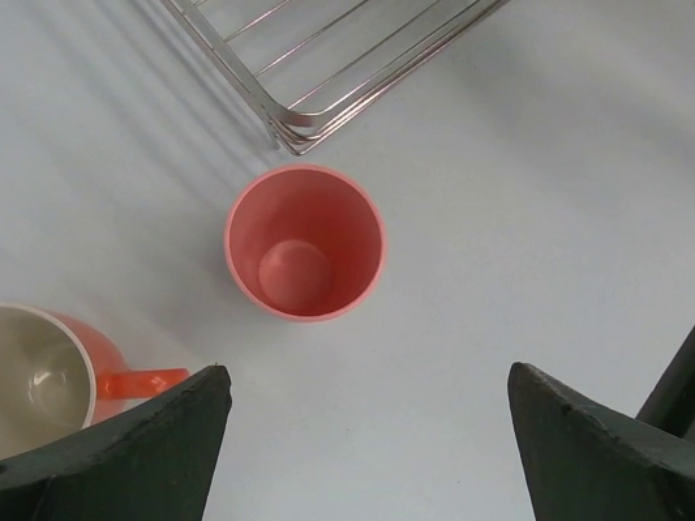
If this photo were printed on clear film and viewed from the back, would the pink cup at pixel (304,242) be on the left or right of the orange mug at pixel (24,379)?
Left

If the wrist rolled 180 degrees so the camera is upside down, would the pink cup at pixel (304,242) show up to the right or left of the orange mug at pixel (24,379)?
Left

